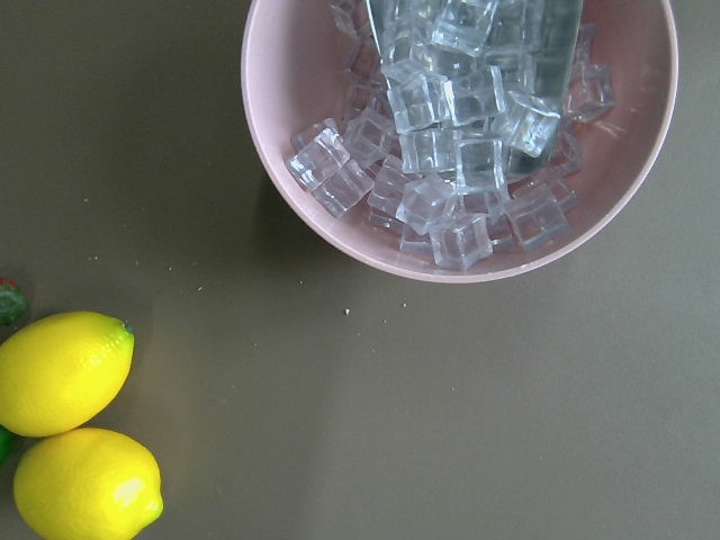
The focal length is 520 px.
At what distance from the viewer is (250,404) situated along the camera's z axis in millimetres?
343

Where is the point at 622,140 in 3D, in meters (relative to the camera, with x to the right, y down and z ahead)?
(0.132, -0.065, 0.263)

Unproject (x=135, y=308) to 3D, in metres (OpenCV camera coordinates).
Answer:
(-0.151, 0.027, 0.348)

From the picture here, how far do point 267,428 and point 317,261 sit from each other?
0.12 metres

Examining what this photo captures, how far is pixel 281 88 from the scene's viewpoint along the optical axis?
277 mm

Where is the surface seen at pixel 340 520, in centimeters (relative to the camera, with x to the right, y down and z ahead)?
(-1.4, 16.4, 33.9)

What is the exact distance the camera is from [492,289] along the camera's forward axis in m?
0.34

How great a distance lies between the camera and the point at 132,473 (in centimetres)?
30.1

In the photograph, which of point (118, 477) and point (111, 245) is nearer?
point (118, 477)

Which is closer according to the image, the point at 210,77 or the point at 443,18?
the point at 443,18

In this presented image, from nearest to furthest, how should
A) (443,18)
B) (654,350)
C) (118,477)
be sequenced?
(443,18) < (118,477) < (654,350)

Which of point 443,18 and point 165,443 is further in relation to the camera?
point 165,443

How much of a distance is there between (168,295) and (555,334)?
254 mm

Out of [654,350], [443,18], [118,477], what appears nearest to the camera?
[443,18]

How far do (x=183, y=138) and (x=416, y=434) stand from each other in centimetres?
24.9

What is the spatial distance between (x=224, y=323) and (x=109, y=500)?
11.9cm

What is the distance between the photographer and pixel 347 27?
305mm

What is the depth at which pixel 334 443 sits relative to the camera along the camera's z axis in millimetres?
340

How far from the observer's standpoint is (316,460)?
34.0 cm

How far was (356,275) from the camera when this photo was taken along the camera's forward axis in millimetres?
341

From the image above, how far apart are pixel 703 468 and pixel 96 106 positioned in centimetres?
46.1

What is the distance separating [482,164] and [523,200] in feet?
0.11

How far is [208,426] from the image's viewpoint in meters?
0.34
